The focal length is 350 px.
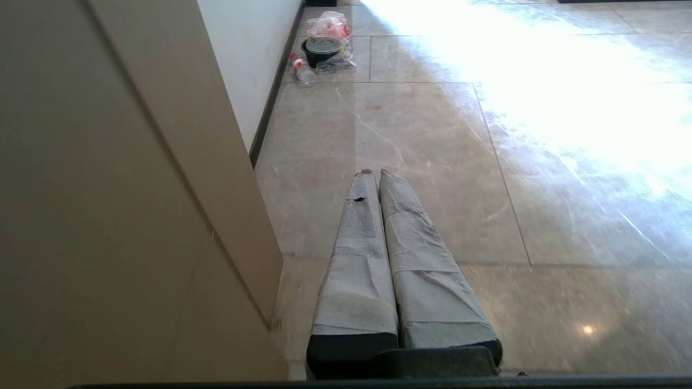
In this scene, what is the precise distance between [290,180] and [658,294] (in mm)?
944

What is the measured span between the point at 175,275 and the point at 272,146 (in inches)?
34.98

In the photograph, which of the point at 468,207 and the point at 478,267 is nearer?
the point at 478,267

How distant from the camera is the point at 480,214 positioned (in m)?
0.947

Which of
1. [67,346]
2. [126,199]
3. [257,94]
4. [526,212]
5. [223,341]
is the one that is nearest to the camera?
[67,346]

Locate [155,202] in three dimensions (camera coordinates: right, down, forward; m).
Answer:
(-0.156, 0.002, 0.286)

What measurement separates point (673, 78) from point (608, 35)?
1.248 ft

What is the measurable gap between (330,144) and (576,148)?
77.8 centimetres

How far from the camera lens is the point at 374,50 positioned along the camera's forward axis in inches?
61.80

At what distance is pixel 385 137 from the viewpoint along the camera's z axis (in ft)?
3.844

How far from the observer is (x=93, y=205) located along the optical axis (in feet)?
0.717

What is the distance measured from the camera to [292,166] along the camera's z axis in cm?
109.6

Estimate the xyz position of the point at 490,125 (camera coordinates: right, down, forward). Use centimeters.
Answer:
(48.3, -25.3, 119.4)

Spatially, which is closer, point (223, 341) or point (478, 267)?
point (223, 341)

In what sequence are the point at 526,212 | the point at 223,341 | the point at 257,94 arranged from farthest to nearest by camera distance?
the point at 257,94 → the point at 526,212 → the point at 223,341

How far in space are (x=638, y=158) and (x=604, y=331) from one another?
625 millimetres

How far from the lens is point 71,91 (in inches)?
8.03

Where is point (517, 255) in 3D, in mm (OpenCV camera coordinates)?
(414, 136, 859)

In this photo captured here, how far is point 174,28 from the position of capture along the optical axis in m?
0.351

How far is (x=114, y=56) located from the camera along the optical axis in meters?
0.246

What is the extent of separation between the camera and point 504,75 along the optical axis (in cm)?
139.7

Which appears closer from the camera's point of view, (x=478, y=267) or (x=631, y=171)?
(x=478, y=267)

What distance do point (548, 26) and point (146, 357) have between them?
2025 mm
